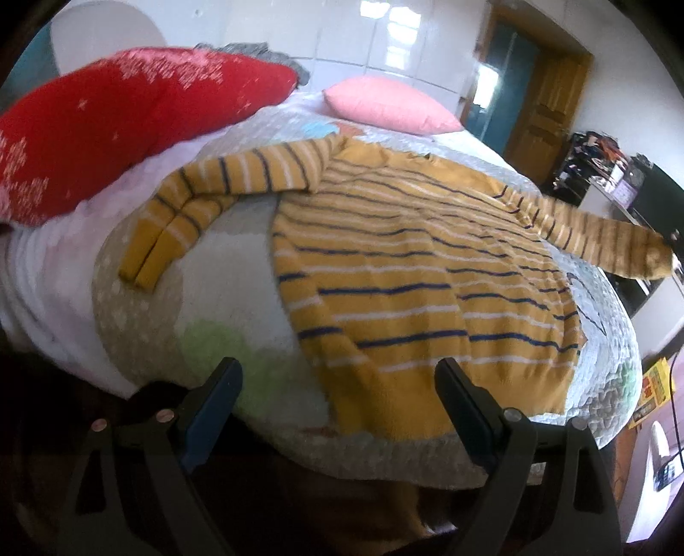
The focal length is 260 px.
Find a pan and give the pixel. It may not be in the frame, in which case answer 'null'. null
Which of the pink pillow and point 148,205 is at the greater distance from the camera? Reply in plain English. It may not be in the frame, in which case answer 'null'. Looking at the pink pillow and point 148,205, the one further back is the pink pillow.
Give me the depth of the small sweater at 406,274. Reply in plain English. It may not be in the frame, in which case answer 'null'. Along the camera's viewing axis, the small sweater at 406,274 is 20.4 centimeters out.
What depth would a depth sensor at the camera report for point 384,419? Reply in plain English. The camera is separated from point 384,419 by 15.3 centimeters.
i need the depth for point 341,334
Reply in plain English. In this image, the depth of point 341,334 is roughly 16.4 centimeters.
